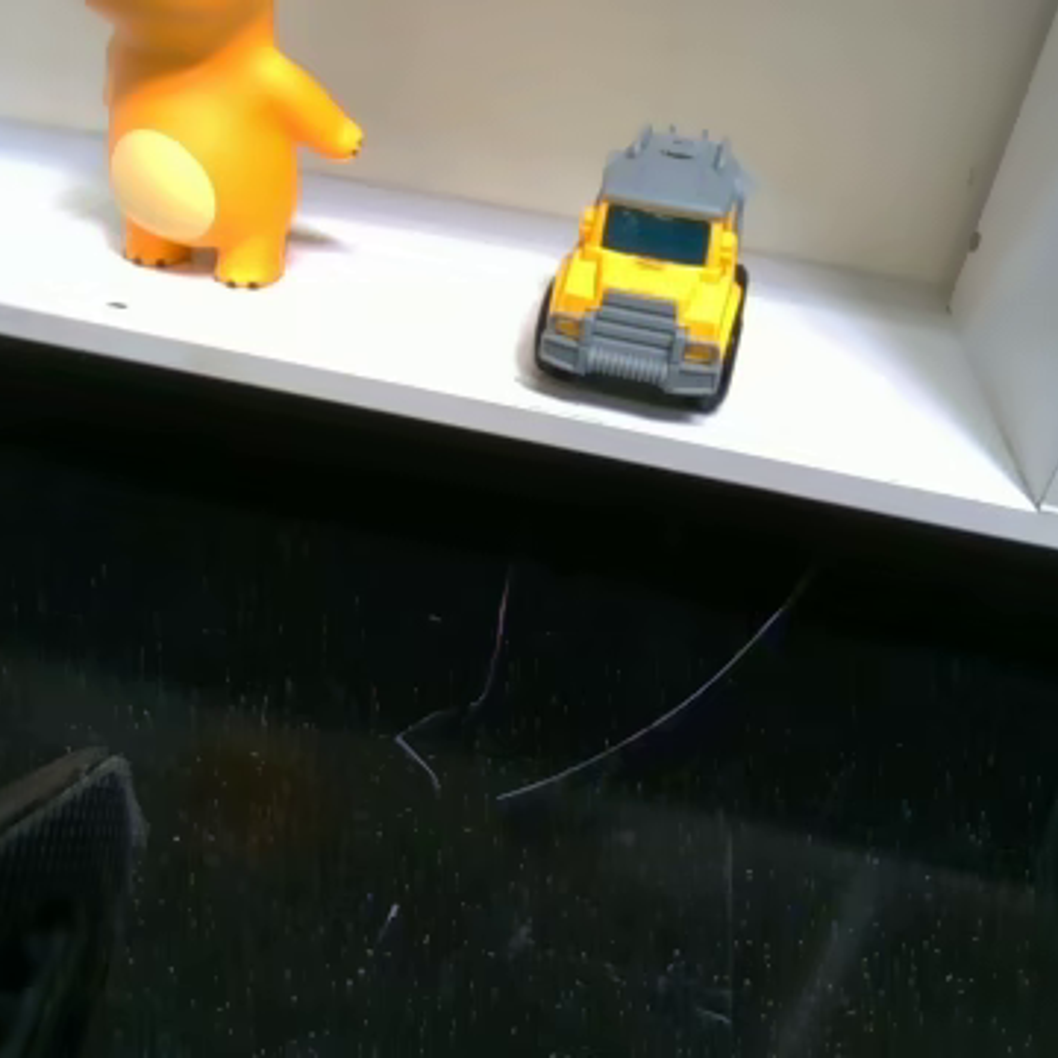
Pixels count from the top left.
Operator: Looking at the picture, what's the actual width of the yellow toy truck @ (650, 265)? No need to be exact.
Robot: About 53 mm
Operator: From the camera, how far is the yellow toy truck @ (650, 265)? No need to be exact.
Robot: About 285 mm
